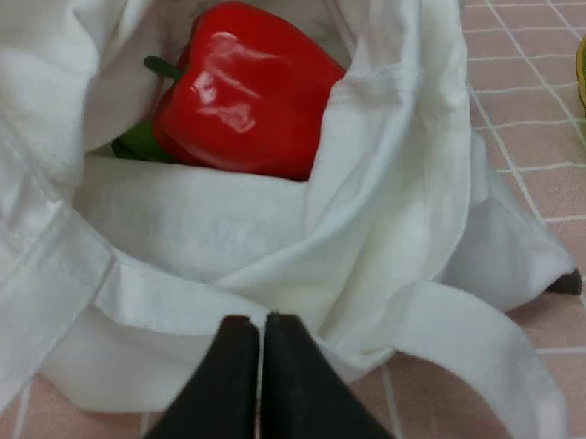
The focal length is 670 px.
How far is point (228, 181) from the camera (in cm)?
26.5
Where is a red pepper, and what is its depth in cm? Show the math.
Location: (245, 94)
Edges: (209, 166), (262, 9)
Apparent span = √((262 − 209)² + (166 − 9)²) = 166 px
True span ≈ 6.6 cm
Distance = focal length × true span / apparent span = 670 × 6.6 / 166 = 26.6 cm
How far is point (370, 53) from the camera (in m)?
0.251
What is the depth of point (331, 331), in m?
0.225
